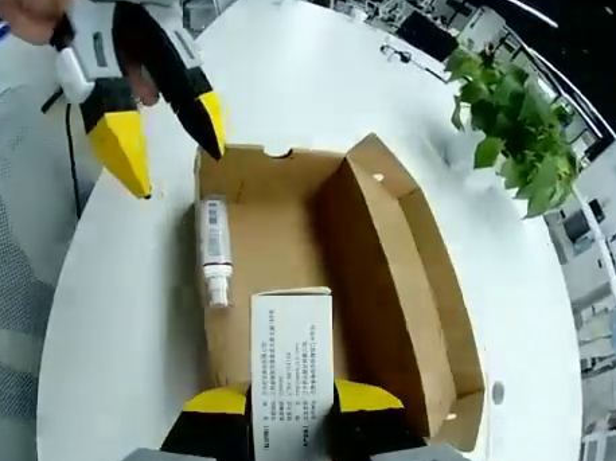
The picture puts the point at (452,195) at a depth of 52 cm.
The camera sees the point at (128,122) at a depth of 12 cm.
A straight line from the point at (452,195) to the point at (128,122) would be 55 cm long.
Weighing the point at (303,385) against the point at (226,151) for camera distance, the nearer is the point at (303,385).
The range from the camera to the point at (382,159) is 32 cm.
